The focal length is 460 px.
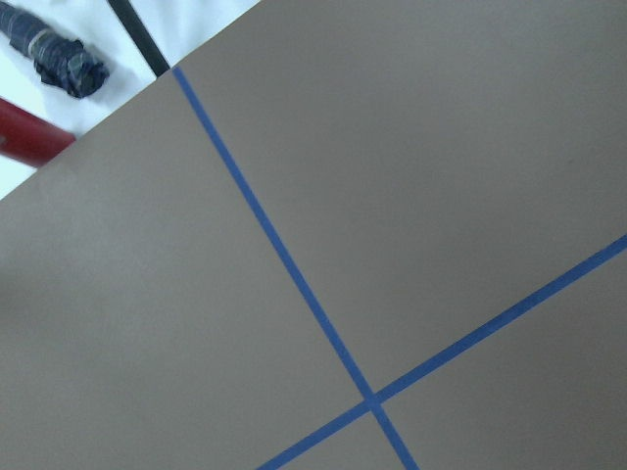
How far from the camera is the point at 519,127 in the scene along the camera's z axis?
1.371 feet

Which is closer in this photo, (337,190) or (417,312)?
(417,312)

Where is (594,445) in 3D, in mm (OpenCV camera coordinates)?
(225, 166, 363)

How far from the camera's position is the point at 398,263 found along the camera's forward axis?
42.2 cm

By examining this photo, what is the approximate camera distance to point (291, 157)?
463 mm

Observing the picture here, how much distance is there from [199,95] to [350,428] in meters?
0.373

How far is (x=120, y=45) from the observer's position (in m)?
0.652

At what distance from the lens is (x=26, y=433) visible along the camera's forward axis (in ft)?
1.561

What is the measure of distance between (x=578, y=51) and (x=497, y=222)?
17.7cm

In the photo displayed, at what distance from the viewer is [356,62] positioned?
1.522ft

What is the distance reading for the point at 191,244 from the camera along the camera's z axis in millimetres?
471

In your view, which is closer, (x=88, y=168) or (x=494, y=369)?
(x=494, y=369)

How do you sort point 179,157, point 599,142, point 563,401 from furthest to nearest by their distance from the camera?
1. point 179,157
2. point 599,142
3. point 563,401

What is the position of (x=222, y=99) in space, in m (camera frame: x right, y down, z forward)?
(-0.098, -0.149, 0.490)

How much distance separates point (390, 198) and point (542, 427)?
0.233 metres

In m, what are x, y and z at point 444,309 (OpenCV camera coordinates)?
(0.116, 0.064, 0.406)

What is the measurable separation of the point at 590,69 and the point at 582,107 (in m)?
0.037

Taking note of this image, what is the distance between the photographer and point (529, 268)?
1.301 ft

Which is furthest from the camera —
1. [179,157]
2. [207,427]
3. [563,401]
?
[179,157]

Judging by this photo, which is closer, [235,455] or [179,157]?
[235,455]

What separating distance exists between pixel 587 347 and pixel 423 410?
14.5 centimetres

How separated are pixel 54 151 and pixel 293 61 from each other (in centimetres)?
30.5

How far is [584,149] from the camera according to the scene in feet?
1.321
